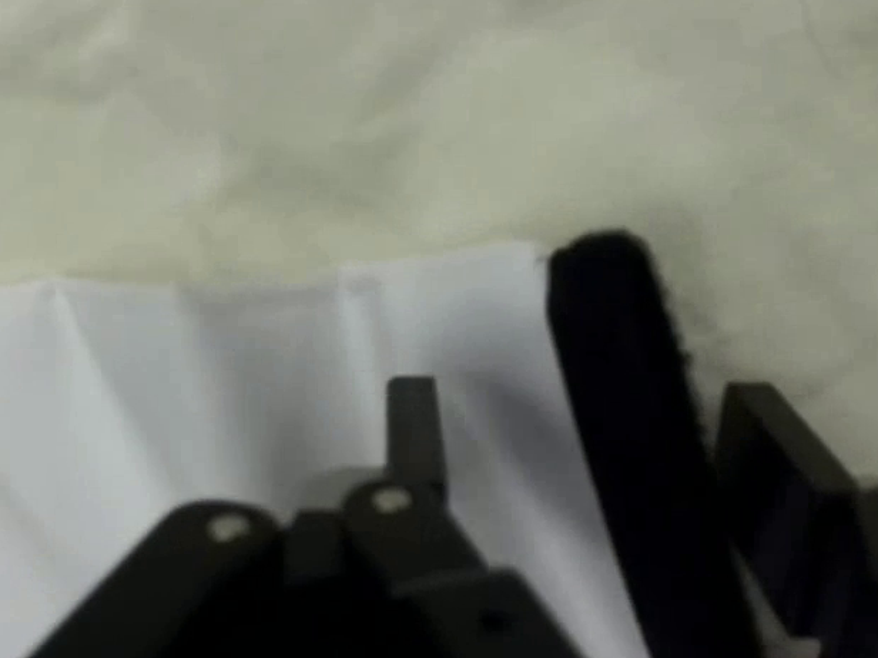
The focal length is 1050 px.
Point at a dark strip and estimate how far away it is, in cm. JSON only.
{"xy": [643, 452], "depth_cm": 15.8}
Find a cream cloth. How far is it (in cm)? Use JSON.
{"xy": [341, 67], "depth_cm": 17.7}
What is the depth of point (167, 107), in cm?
18.9
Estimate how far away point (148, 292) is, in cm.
19.5
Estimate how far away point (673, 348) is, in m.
0.162
